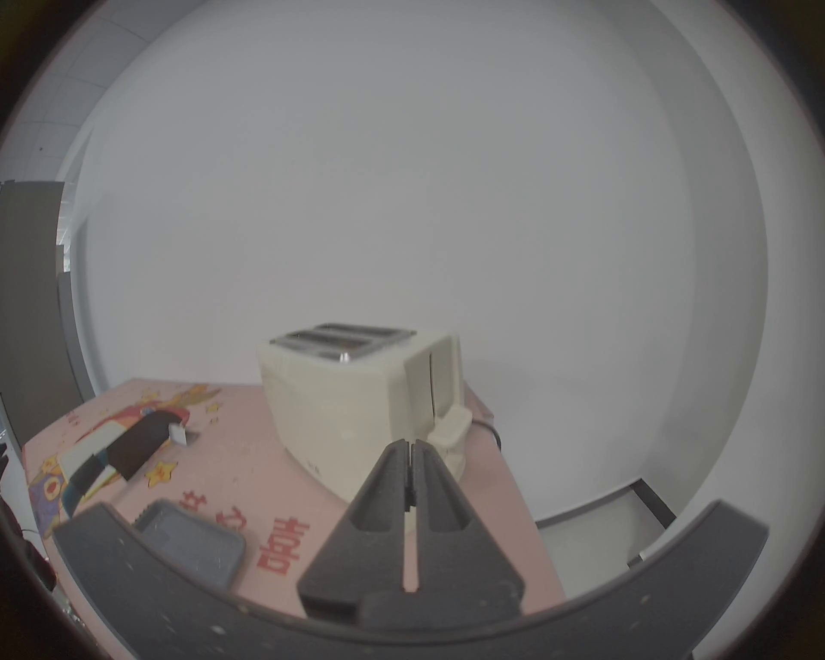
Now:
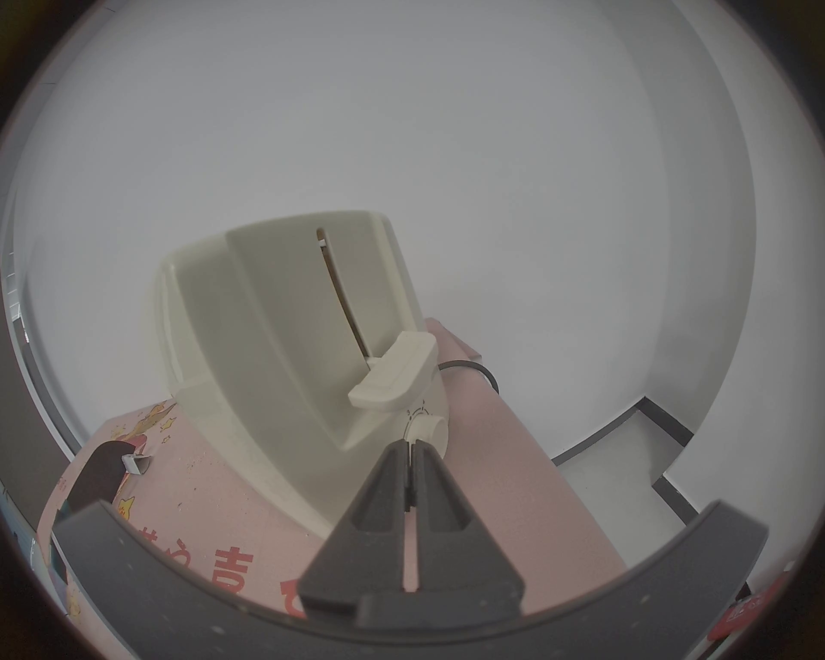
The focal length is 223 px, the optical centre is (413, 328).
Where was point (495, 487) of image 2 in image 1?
[486, 498]
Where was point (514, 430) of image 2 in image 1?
[506, 470]
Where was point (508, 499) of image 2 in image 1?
[492, 507]
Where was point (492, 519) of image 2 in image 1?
[481, 514]
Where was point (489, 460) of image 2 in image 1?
[485, 483]
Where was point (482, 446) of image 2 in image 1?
[483, 474]
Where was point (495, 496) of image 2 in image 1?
[485, 503]
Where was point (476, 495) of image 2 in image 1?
[474, 500]
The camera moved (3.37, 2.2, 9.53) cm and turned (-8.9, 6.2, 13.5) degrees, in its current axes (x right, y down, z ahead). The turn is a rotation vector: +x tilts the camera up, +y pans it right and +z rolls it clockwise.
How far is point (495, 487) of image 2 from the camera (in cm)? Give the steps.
In image 1: (486, 498)
Lens distortion: too large to triangulate
Depth by eye ≈ 10.8 cm
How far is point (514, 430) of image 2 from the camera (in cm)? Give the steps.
In image 1: (506, 470)
Lens distortion: too large to triangulate
Depth by eye ≈ 14.9 cm
